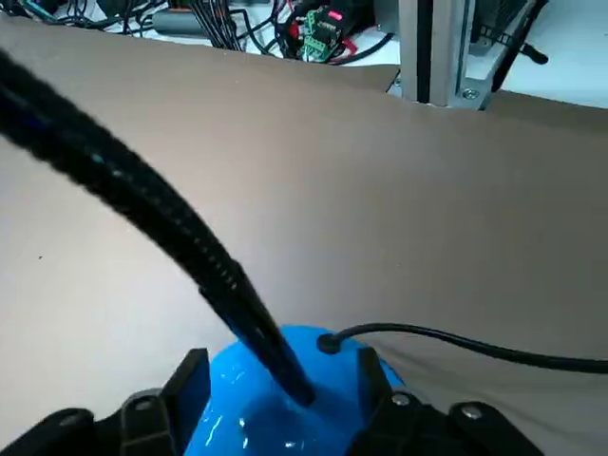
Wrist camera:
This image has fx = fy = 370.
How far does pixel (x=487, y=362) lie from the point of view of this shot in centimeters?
Looks like 18.4 cm.
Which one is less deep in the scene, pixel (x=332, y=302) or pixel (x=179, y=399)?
Pixel (x=179, y=399) is closest.
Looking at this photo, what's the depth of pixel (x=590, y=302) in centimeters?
About 18.8 cm from the camera.
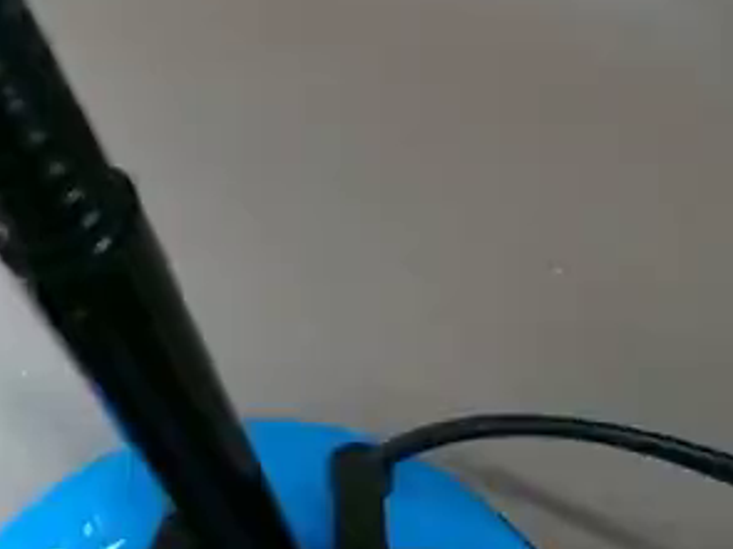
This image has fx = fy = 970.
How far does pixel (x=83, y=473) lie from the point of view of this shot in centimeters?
Looks like 18.0 cm.
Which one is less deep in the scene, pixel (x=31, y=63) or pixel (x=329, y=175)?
Pixel (x=31, y=63) is closest.
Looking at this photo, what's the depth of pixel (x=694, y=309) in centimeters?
About 20.6 cm from the camera.
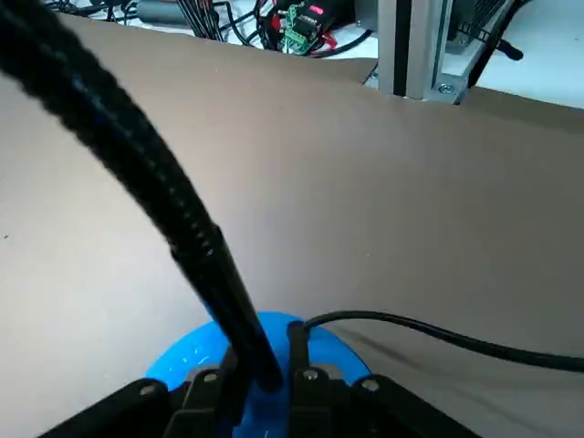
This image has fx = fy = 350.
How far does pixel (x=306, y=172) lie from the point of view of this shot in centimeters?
Looks like 26.2 cm.
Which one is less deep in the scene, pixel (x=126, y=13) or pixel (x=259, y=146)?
Pixel (x=259, y=146) is closest.
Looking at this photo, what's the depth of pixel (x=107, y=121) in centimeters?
About 5.0 cm from the camera.
